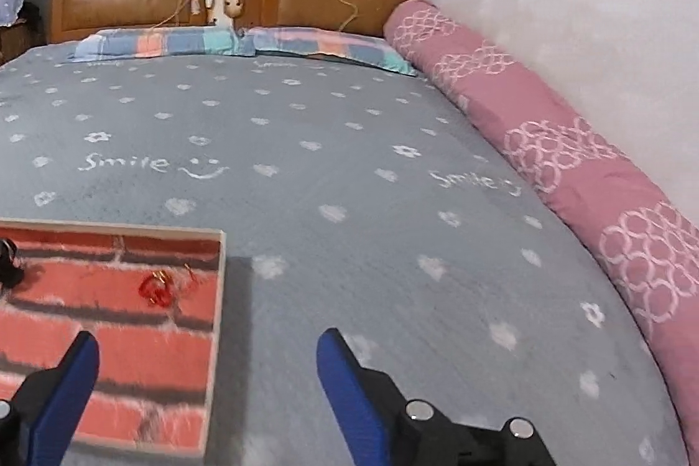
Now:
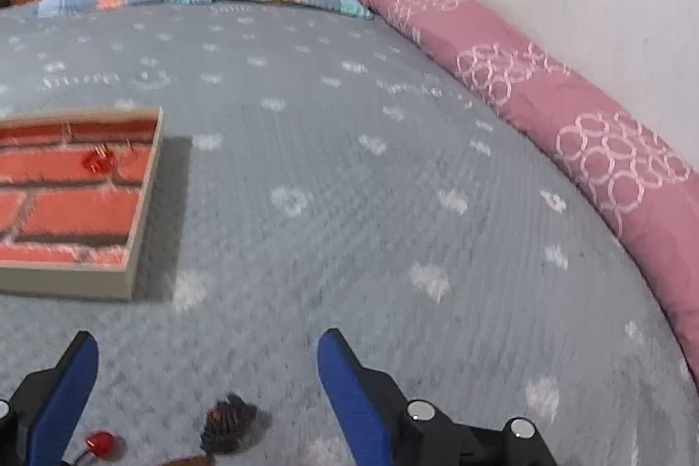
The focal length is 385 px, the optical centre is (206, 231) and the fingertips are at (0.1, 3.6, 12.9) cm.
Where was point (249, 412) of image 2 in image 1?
out of view
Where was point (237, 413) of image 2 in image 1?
out of view
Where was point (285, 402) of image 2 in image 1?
out of view
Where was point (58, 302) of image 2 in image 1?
[129, 464]
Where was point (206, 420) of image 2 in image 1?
out of view
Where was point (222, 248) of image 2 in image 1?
[289, 410]
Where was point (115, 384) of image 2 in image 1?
out of view
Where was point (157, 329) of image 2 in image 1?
out of view
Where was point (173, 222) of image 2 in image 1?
[239, 375]
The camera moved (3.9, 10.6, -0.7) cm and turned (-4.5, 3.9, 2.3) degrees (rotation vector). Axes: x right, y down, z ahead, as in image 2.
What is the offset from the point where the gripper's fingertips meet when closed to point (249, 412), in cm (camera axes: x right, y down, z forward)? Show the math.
Same point in image 1: out of view, so can't triangulate
Depth by eye: about 18.9 cm
Right of the camera: about 2.3 cm
Down from the camera: about 9.7 cm
Offset = (right, down, depth) - fingertips = (2.3, 9.7, 18.9) - (0.1, 3.6, 12.9) = (2.2, 6.1, 6.0) cm
Between the fingers? no
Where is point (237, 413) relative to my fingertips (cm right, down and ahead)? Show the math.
Same point in image 1: out of view, so can't triangulate
Depth by eye: about 18.7 cm
Right of the camera: about 1.6 cm
Down from the camera: about 9.6 cm
Offset = (right, down, depth) - fingertips = (1.6, 9.6, 18.7) - (0.1, 3.6, 12.9) = (1.5, 6.0, 5.8) cm
Between the fingers? no
